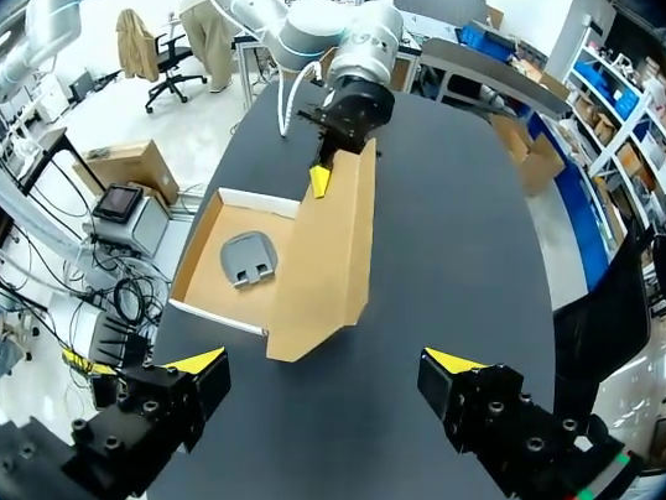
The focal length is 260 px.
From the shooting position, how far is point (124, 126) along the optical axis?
5.669 feet

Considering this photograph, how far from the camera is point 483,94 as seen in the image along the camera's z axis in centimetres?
199.0

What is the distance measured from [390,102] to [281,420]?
42.1 cm

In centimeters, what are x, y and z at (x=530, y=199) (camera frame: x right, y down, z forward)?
(157.9, -42.4, 162.0)

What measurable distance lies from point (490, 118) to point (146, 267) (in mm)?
2366

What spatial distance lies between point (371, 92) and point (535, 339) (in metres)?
0.480

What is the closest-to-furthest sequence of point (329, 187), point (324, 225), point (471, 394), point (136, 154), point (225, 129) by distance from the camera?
point (471, 394) < point (324, 225) < point (329, 187) < point (136, 154) < point (225, 129)

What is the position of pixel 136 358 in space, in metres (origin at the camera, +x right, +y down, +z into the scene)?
(-0.844, 0.453, 0.812)

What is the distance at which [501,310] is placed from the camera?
0.371m

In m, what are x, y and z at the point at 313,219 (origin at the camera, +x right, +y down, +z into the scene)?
(-0.023, -0.037, 0.314)

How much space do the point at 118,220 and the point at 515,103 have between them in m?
3.405

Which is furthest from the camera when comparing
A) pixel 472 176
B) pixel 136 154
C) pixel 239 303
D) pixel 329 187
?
pixel 136 154

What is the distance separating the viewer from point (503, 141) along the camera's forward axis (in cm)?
143.2

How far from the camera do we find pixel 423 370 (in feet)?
0.336

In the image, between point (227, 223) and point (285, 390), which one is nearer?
point (285, 390)

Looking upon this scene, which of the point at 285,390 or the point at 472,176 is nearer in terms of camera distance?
the point at 285,390

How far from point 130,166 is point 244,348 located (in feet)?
4.070

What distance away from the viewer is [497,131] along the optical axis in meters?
1.477

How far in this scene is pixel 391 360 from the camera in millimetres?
326

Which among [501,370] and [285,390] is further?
[285,390]

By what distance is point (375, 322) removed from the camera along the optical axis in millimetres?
350

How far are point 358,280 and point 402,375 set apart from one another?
0.210 metres

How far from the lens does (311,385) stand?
0.303 m
